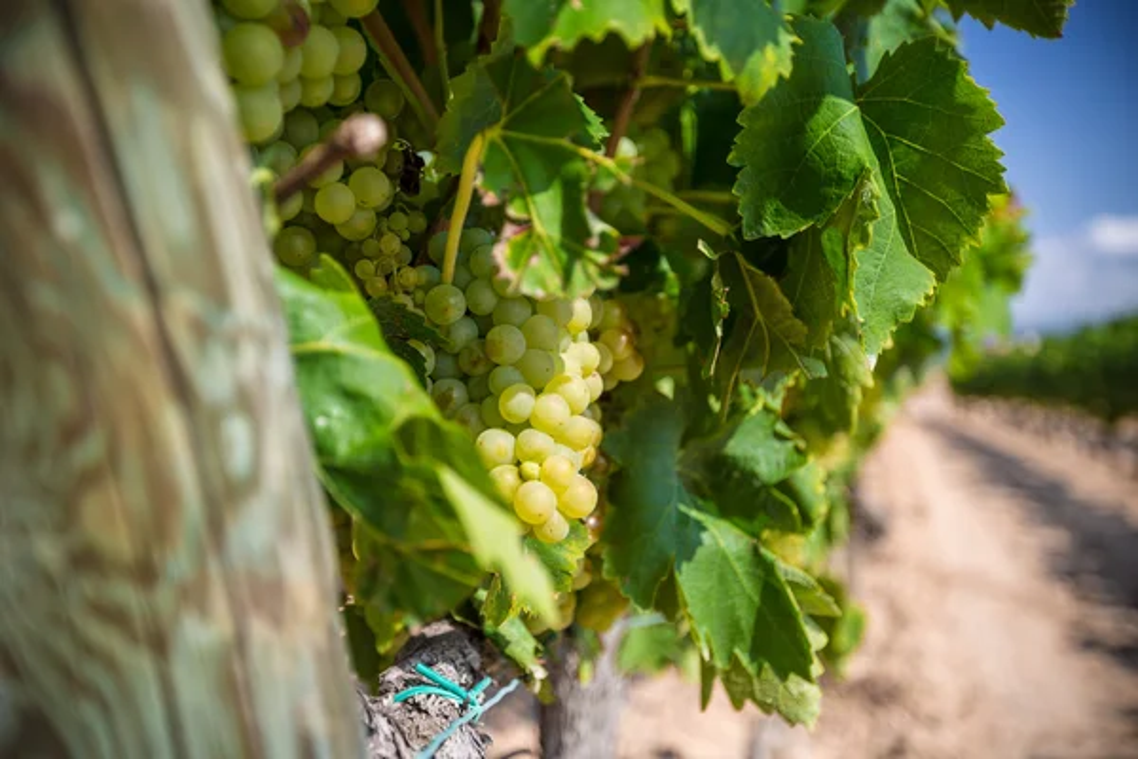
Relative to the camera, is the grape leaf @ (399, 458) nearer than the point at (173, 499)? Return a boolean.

False

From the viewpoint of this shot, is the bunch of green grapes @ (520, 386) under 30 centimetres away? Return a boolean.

False

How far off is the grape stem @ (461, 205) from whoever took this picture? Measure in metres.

Estimated at 0.505 metres.

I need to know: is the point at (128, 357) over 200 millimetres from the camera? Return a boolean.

True

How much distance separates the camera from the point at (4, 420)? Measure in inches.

Maybe 12.9 inches.

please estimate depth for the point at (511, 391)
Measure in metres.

The camera is 0.527 metres from the point at (511, 391).

